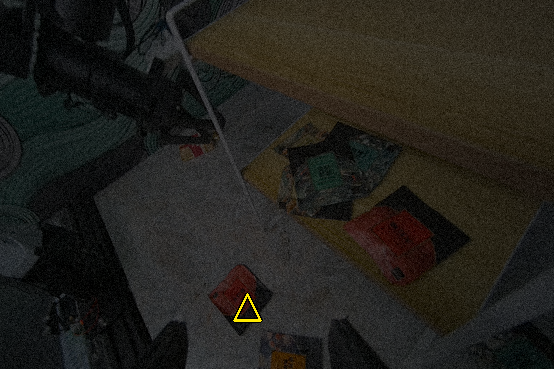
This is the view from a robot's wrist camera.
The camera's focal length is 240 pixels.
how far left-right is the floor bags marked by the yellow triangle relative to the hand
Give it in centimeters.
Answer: left 1.1
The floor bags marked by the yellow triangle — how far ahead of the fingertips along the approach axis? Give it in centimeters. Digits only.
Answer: 21.8
